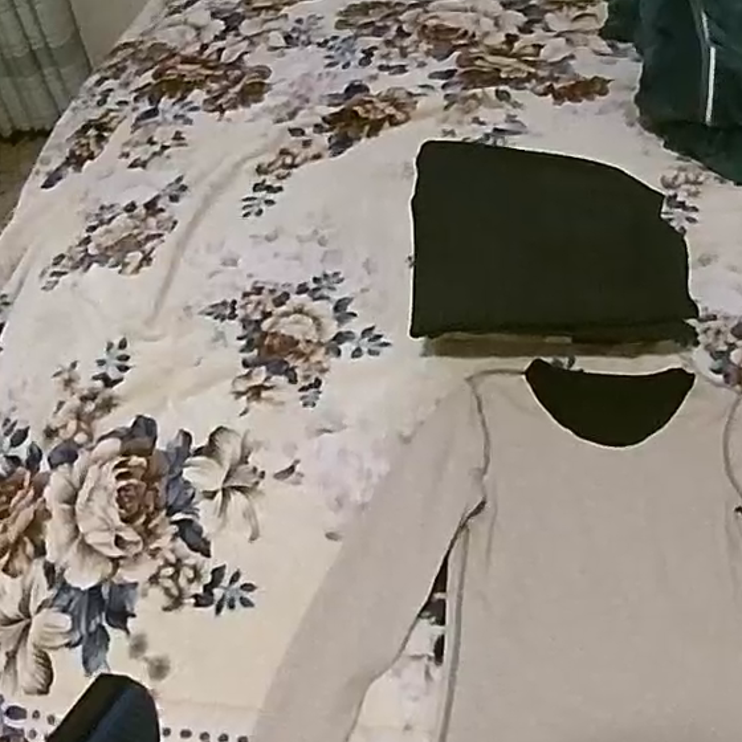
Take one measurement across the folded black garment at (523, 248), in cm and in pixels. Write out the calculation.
Physical size ≈ 27.6 cm
Endpoints: (413, 247), (686, 250)
Apparent size = √((686 - 413)² + (250 - 247)²) = 273 px
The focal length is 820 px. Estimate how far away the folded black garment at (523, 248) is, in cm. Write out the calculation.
Depth = focal length × physical size / apparent size = 820 × 27.6 / 273 = 82.9 cm
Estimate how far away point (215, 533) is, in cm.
75.0
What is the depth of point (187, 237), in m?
0.972
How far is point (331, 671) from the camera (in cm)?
67.5
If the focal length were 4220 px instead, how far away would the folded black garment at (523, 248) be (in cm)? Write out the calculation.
Depth = focal length × physical size / apparent size = 4220 × 27.6 / 273 = 426.6 cm
